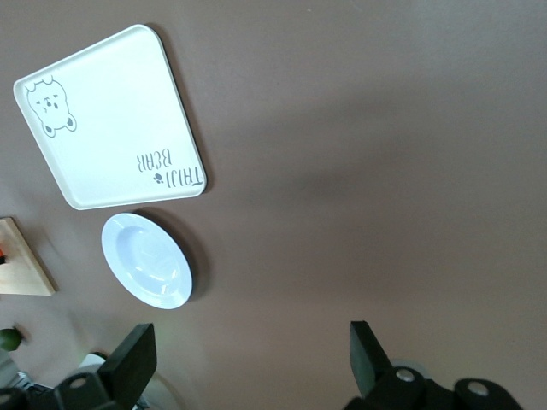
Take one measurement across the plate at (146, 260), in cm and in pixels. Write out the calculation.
Actual size ≈ 21.7 cm
Edge pixels: (107, 222), (186, 301)
Size in pixels = √((186 - 107)² + (301 - 222)²) = 112 px
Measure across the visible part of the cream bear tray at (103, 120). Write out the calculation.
Actual size ≈ 27.0 cm
Edge pixels: (79, 51), (150, 201)
Size in pixels = √((150 - 79)² + (201 - 51)²) = 166 px
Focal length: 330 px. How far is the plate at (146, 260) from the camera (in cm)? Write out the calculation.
Depth = focal length · actual size / size in pixels = 330 · 21.7 / 112 = 63.9 cm
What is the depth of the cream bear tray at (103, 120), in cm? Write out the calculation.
Depth = focal length · actual size / size in pixels = 330 · 27.0 / 166 = 53.7 cm
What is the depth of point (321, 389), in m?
0.643
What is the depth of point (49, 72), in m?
0.577
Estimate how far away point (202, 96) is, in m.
0.482
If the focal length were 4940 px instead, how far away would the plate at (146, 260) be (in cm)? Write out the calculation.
Depth = focal length · actual size / size in pixels = 4940 · 21.7 / 112 = 957.1 cm
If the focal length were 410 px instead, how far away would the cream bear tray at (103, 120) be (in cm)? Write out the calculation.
Depth = focal length · actual size / size in pixels = 410 · 27.0 / 166 = 66.7 cm
